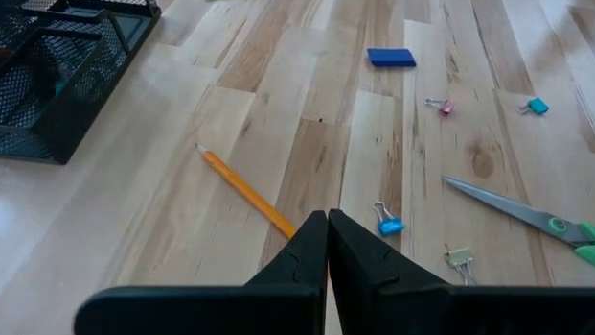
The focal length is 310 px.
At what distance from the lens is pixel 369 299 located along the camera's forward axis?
6.3cm

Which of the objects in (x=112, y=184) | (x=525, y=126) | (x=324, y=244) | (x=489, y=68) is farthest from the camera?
(x=489, y=68)

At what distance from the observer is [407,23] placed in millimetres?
355

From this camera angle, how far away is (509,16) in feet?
1.256

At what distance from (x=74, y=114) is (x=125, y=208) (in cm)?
8.4

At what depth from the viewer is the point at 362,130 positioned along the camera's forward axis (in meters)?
0.254

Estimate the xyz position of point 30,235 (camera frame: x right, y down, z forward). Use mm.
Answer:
(-161, 41, 187)

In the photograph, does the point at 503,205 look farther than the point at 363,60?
No

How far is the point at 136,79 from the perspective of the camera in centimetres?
27.2

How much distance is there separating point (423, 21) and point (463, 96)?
0.128 metres

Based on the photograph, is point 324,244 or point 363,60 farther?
point 363,60

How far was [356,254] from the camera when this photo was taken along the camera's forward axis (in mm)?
72

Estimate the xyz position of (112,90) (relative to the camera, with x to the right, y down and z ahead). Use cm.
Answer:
(-15.5, -6.4, 26.2)

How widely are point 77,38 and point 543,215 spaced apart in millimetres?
381

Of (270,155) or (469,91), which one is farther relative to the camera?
(469,91)

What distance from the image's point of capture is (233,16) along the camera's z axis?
339 millimetres

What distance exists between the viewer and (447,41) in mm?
340

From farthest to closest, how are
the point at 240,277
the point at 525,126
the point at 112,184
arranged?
the point at 525,126
the point at 112,184
the point at 240,277

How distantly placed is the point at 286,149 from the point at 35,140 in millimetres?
163

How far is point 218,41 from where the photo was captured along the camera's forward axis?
31.2cm

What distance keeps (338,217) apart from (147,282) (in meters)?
0.133

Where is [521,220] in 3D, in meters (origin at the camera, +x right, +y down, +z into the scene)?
(0.158, 0.037, 0.214)

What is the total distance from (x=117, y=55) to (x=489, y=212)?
0.320 m
